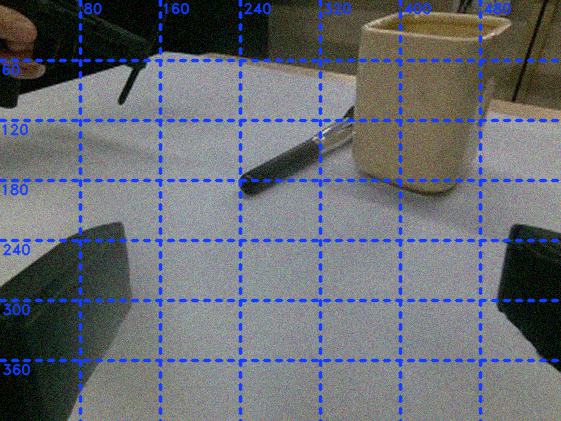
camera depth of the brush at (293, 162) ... 31 centimetres
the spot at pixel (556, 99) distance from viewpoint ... 128 centimetres
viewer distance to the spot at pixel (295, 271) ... 22 centimetres
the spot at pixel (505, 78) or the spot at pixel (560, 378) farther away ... The spot at pixel (505, 78)
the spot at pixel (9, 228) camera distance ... 27 centimetres
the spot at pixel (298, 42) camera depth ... 170 centimetres
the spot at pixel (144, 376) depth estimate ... 17 centimetres
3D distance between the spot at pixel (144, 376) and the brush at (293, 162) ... 19 centimetres
